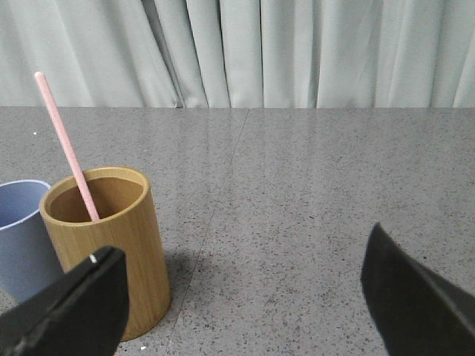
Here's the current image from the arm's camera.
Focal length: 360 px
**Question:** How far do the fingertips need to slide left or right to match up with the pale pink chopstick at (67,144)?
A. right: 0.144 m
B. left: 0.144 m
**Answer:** B.

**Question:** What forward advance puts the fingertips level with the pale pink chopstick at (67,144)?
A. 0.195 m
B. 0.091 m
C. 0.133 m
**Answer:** A.

